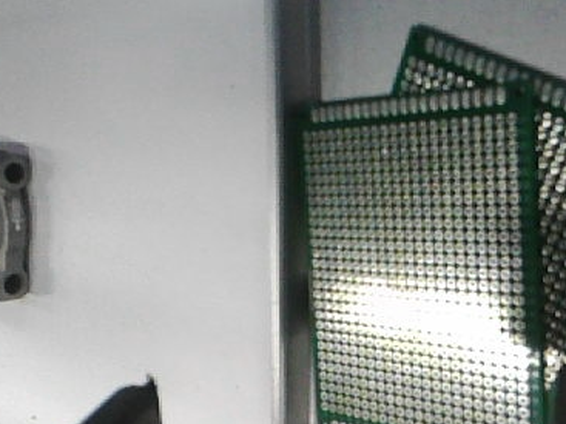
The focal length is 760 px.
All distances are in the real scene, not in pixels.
distance from pixel (47, 376) to pixel (219, 198)? Reply in plain English.
It comes to 12.0cm.
If I drew a straight line from pixel (486, 267) to pixel (520, 366), how long would it be? Reply in plain English.
About 2.1cm.
What depth does the camera see pixel (486, 267) at? Reply in plain English.
Roughly 15.4cm from the viewpoint.
Is the gap between the camera and pixel (241, 296) smaller than 15cm? Answer yes or no.
no
Is pixel (336, 218) nearer the camera than pixel (219, 198), or is it the reverse? Reply in plain English.
Looks like pixel (336, 218).
depth of pixel (262, 117)
Reply in plain English.
Pixel (262, 117) sits about 20.0cm away.
distance camera pixel (520, 366)
Reply in plain English.
Somewhere near 15.1cm.
Tell me how far into the scene pixel (47, 376) sits, measured from the camera. Reply in plain English.
Depth: 28.8cm.
